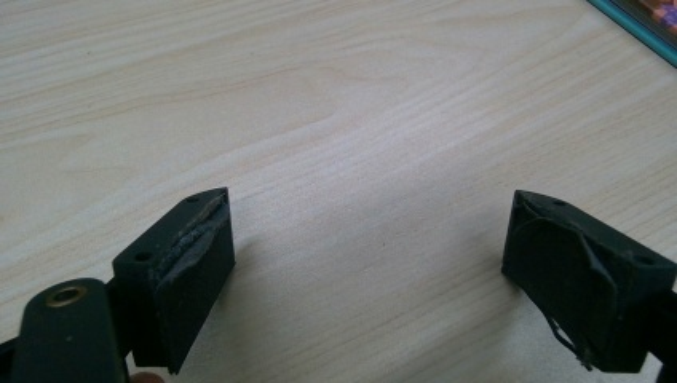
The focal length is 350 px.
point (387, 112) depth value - 13.3 cm
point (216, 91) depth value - 13.9 cm
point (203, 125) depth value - 13.0 cm
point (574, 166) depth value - 12.1 cm
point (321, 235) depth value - 11.0 cm
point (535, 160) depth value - 12.2 cm
